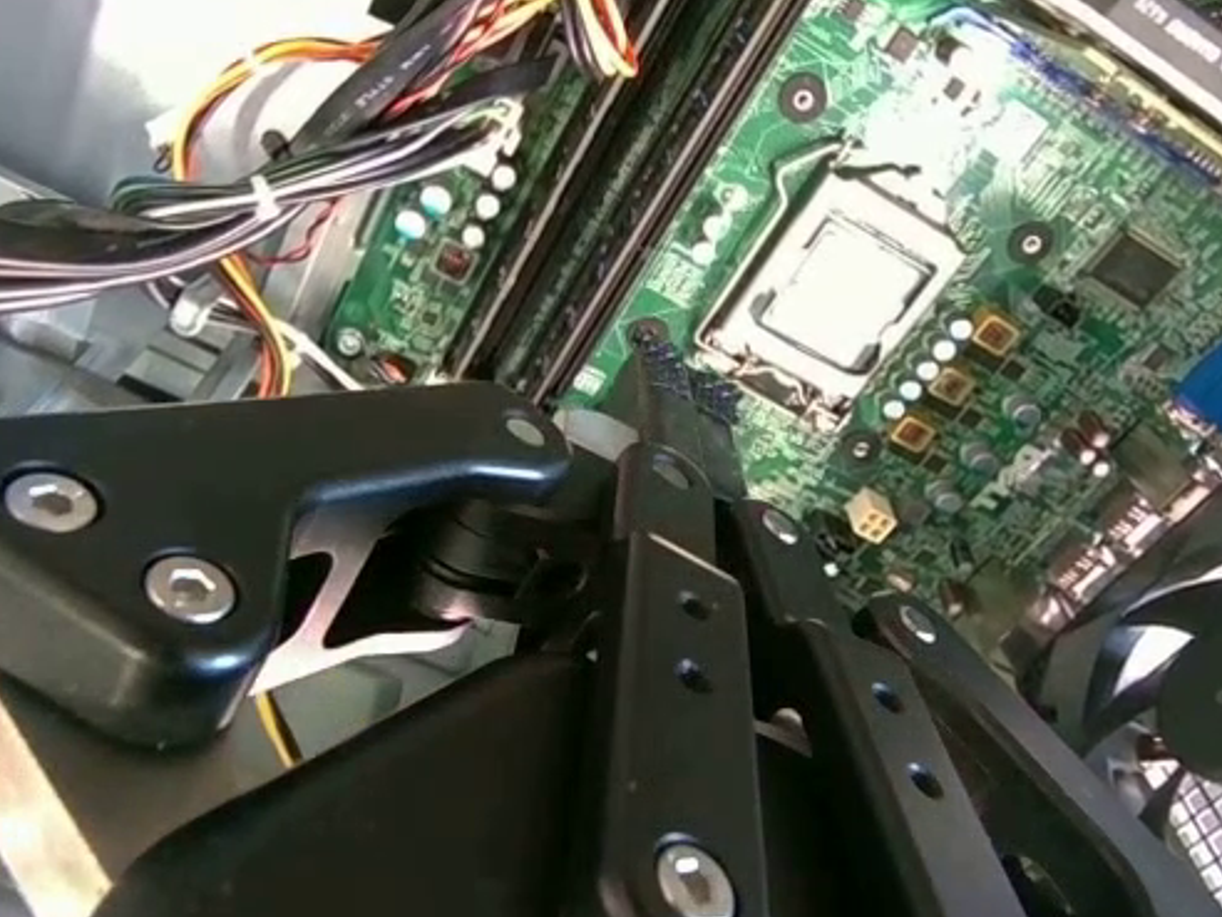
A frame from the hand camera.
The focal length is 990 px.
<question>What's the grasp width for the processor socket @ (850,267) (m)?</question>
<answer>0.05 metres</answer>
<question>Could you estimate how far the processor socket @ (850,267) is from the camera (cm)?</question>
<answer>26 centimetres</answer>
